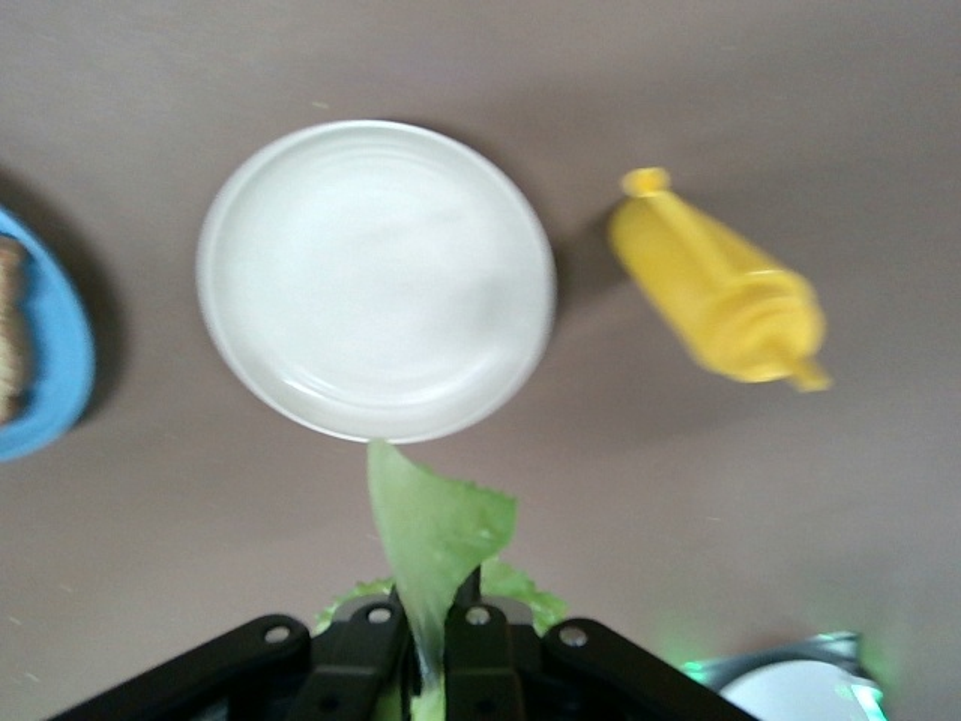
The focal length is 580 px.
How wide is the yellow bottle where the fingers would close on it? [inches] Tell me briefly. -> Just about 1.9 inches.
